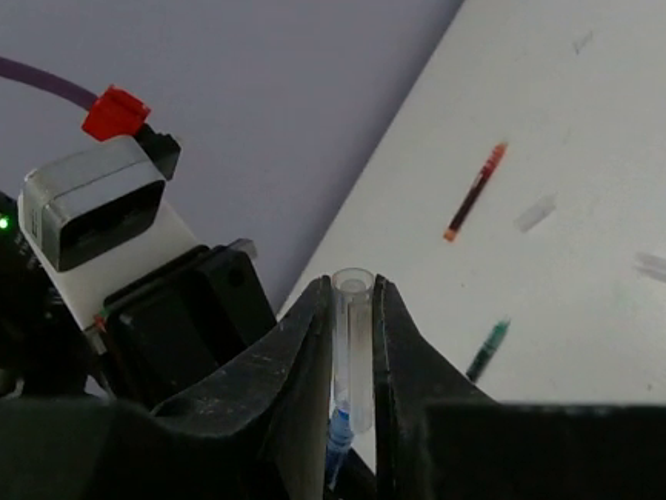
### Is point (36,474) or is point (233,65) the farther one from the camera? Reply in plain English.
Out of point (36,474) and point (233,65), the one further from the camera is point (233,65).

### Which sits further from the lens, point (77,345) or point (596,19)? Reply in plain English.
Ranking point (596,19) and point (77,345) by depth, the farther comes out as point (596,19).

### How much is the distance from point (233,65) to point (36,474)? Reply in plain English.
distance from point (233,65) to point (36,474) is roughly 74 cm

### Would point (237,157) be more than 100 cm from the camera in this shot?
no

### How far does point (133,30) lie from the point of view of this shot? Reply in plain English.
Point (133,30) has a depth from the camera of 68 cm.

